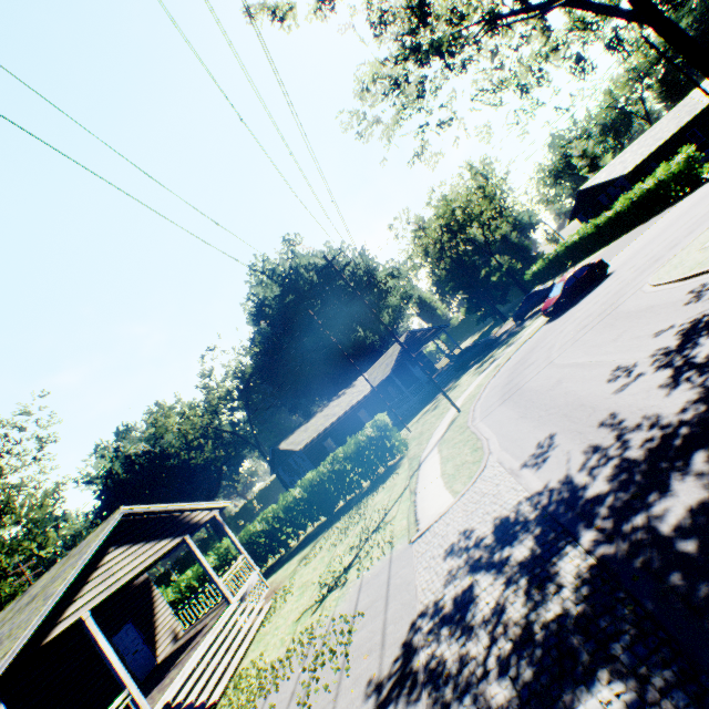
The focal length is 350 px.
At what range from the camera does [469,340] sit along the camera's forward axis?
6806cm

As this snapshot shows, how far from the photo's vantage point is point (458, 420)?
18.2 m

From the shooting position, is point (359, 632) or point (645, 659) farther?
point (359, 632)

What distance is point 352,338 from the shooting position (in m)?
50.8

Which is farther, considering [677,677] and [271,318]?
[271,318]

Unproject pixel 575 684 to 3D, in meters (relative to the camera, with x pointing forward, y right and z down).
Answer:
(3.88, 2.42, 3.60)

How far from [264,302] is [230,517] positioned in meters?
47.3

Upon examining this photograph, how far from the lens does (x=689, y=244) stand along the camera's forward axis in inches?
596

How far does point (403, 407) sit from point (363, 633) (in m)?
28.2

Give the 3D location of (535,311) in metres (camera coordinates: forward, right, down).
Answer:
(33.56, 17.15, -4.04)

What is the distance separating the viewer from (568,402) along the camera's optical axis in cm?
1046

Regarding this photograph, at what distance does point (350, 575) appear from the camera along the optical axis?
11.3 meters

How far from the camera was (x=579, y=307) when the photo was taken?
2075cm

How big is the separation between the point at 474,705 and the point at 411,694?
1378 mm

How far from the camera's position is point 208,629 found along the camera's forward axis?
14.3 m

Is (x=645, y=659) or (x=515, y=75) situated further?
(x=515, y=75)

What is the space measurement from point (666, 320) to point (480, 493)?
7.58 meters

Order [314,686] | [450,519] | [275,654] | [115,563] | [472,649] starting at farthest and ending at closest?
[115,563] → [275,654] → [450,519] → [314,686] → [472,649]

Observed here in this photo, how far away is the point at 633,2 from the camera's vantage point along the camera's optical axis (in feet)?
37.7

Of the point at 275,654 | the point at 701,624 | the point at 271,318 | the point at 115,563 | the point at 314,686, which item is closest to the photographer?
the point at 701,624

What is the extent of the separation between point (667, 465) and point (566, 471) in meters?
2.05

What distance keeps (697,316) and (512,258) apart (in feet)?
224

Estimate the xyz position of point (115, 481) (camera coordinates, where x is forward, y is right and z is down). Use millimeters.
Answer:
(56000, -37713, 20038)
